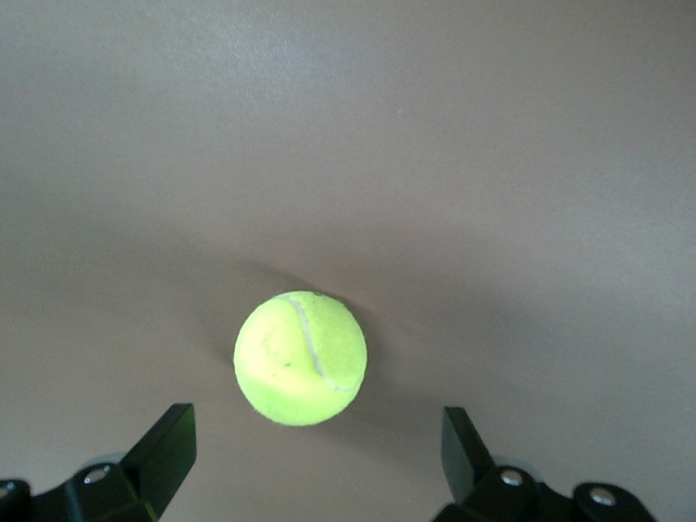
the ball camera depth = 7 inches
